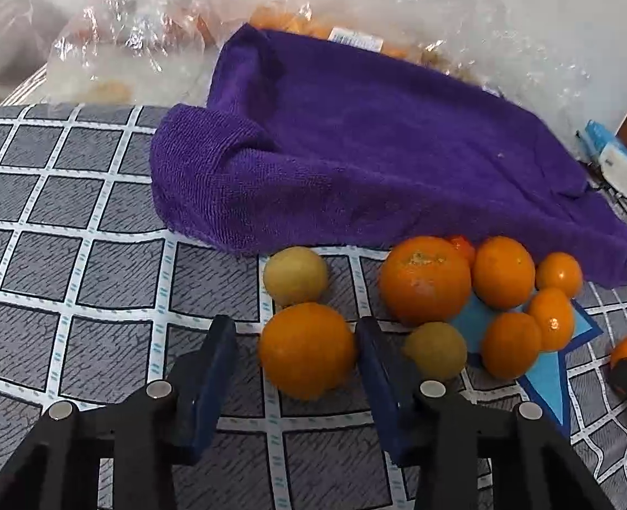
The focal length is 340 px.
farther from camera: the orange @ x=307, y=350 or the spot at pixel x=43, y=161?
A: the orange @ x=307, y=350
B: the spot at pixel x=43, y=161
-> B
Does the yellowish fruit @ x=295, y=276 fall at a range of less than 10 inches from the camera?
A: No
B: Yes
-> B
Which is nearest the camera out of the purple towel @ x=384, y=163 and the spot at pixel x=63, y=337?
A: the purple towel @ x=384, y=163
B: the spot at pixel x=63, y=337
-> B
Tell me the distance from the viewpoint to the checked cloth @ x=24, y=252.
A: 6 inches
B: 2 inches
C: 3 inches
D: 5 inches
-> D
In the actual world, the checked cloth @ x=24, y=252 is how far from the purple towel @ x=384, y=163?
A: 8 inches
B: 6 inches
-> A
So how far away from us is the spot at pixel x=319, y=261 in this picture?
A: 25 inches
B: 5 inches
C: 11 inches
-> B
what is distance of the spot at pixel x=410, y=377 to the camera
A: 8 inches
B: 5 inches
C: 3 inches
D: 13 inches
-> C
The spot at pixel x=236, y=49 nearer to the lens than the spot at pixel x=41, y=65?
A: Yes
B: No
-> A
